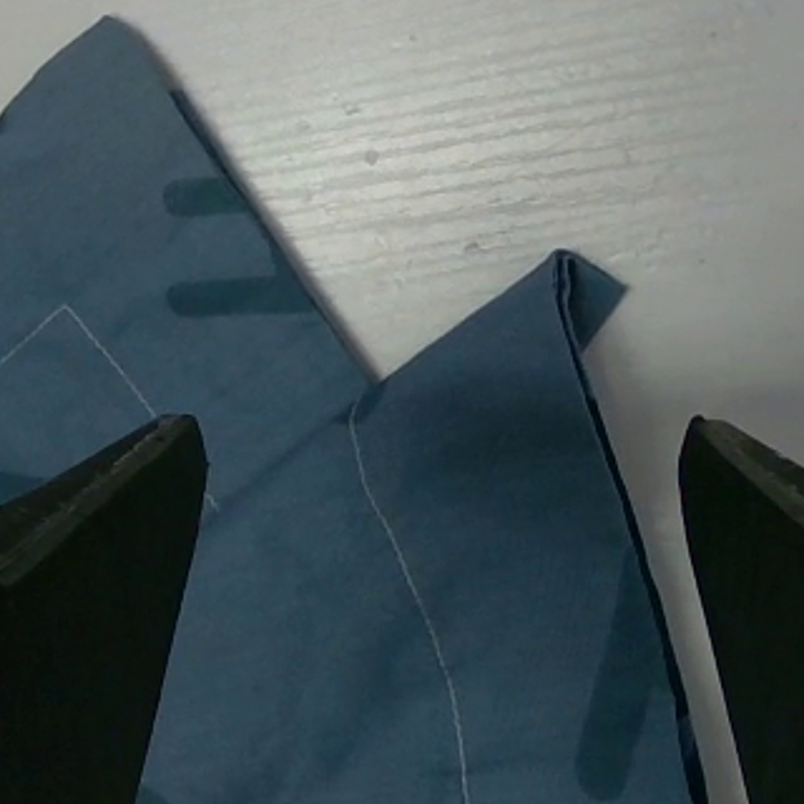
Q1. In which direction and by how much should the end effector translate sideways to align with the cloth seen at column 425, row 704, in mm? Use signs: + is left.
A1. 2

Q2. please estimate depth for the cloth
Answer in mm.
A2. 215

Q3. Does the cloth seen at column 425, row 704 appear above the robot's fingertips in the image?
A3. no

